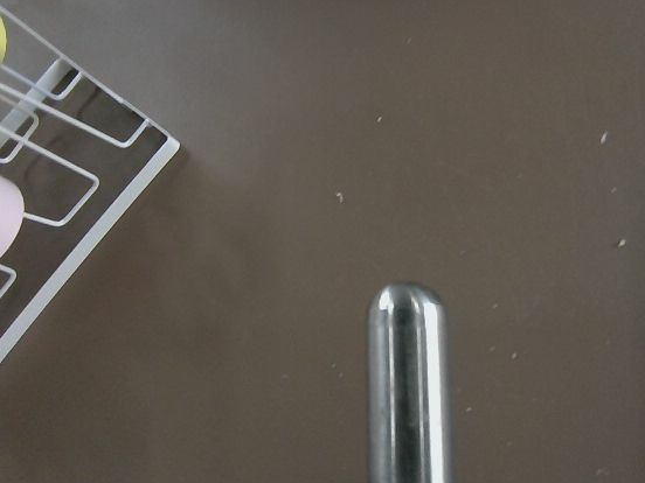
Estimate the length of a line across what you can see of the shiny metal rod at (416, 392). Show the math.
Real span ≈ 2.0 cm
Opposite edges: (370, 393), (448, 392)
Span in the image = √((448 − 370)² + (393 − 392)²) = 78 px
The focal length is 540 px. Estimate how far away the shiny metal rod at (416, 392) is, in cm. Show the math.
Depth = focal length × real span ÷ span in the image = 540 × 2.0 ÷ 78 = 13.8 cm
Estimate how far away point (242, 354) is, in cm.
34.3
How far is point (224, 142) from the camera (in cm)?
39.0
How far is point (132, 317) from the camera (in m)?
0.363
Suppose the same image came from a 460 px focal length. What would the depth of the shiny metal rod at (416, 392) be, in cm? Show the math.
Depth = focal length × real span ÷ span in the image = 460 × 2.0 ÷ 78 = 11.8 cm
